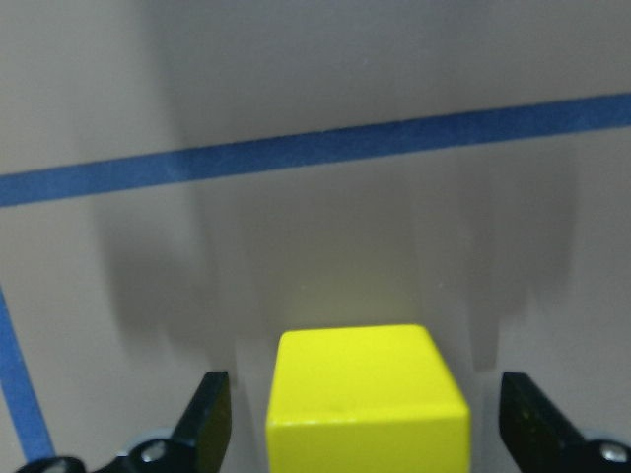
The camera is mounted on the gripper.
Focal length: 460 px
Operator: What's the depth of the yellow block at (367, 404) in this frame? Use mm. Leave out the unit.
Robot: 122
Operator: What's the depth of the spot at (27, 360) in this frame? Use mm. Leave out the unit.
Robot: 171
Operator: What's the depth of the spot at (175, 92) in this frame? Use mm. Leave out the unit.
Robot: 148
